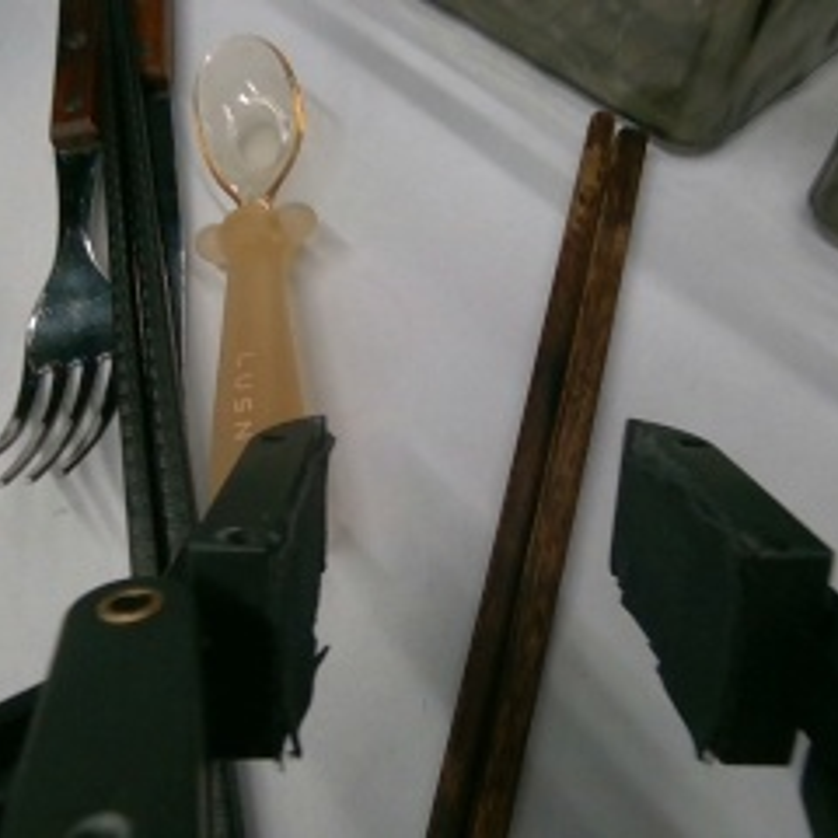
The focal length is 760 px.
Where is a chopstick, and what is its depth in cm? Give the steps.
Location: (487, 728)
Endpoints: (510, 473), (579, 488)
Apparent size = √((579 - 510)² + (488 - 473)²) = 71 px
Physical size ≈ 1.2 cm
Distance from the camera = focal length · physical size / apparent size = 760 · 1.2 / 71 = 12.8 cm
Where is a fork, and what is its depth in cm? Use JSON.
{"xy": [68, 410], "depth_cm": 15.6}
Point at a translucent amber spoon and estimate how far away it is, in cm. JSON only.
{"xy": [246, 96], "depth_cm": 18.4}
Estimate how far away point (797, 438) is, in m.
0.138
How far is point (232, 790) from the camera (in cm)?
11.7
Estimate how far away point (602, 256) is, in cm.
16.1
